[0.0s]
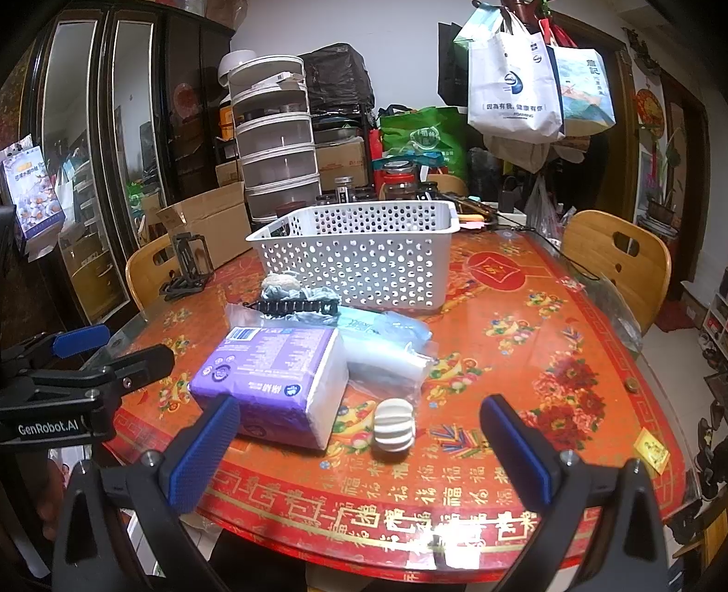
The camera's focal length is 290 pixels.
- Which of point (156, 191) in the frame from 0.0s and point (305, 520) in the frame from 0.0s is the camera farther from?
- point (156, 191) in the frame from 0.0s
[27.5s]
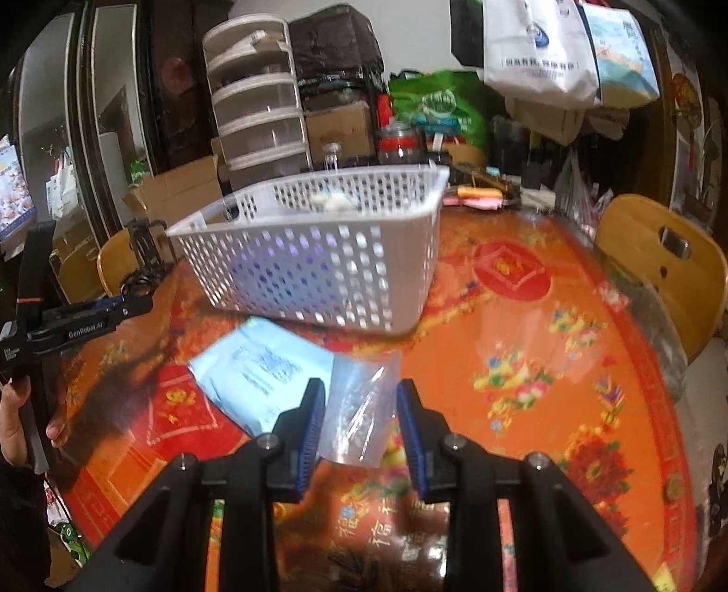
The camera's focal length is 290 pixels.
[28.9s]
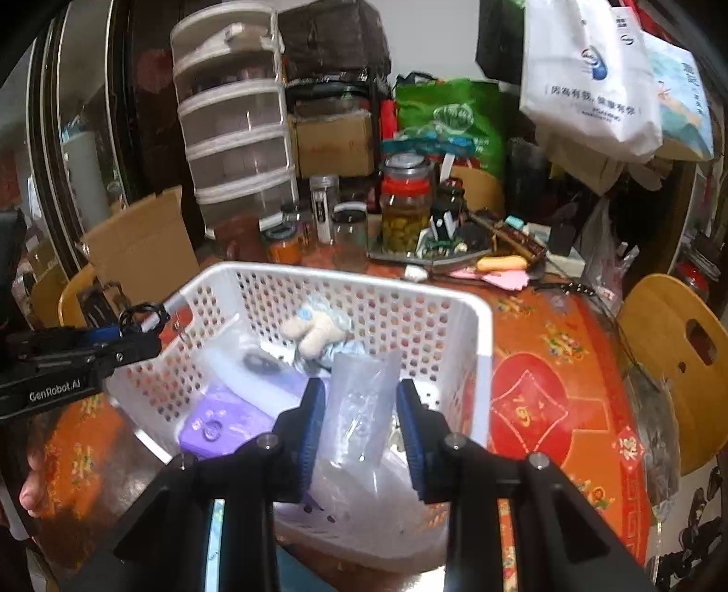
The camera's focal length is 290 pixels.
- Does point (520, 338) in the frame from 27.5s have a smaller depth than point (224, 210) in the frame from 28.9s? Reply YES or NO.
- YES
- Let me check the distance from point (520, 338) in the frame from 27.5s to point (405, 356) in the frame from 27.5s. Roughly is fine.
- 5 inches
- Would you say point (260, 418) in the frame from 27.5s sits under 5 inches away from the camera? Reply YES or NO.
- NO
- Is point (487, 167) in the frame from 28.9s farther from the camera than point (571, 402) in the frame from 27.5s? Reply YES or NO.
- YES
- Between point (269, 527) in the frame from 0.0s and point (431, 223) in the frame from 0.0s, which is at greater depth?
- point (431, 223) in the frame from 0.0s
